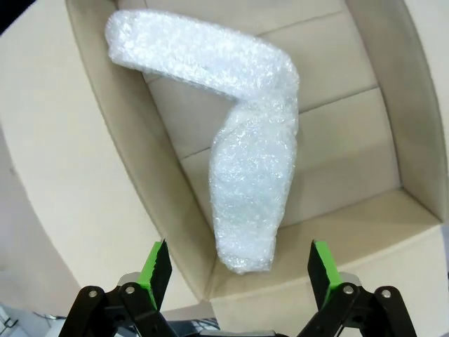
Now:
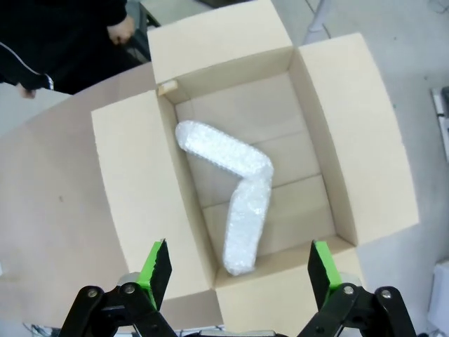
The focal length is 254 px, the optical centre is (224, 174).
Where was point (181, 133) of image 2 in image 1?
[112, 35]
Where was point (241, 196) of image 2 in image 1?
[232, 145]
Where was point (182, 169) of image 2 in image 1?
[127, 100]
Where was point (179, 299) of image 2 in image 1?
hidden
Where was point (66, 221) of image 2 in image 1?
[24, 198]
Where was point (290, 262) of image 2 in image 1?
[335, 247]
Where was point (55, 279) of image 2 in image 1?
[35, 265]
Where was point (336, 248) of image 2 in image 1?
[410, 222]
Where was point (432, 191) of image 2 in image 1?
out of view
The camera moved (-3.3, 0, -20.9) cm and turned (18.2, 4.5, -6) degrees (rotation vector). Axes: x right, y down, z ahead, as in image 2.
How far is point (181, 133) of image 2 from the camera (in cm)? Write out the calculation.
In image 1: (112, 35)
Lens distortion: too large to triangulate
Estimated depth ≈ 41.5 cm
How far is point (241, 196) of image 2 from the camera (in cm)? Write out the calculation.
In image 1: (232, 145)
Lens distortion: small
Without the rotation = (232, 145) rotated by (-18.2, -4.5, 6) degrees = (211, 226)
Parallax in x = 211 - 241 = -30 px
Pixels from centre = 211 - 224 = -13 px
Depth = (focal length * move right - pixels from centre * move ahead) / parallax = (254 * (-3.3) - (-13) * (-20.9)) / (-30) = (-838.2 - 271.7) / (-30) = -1109.9 / (-30) = 37.0 cm
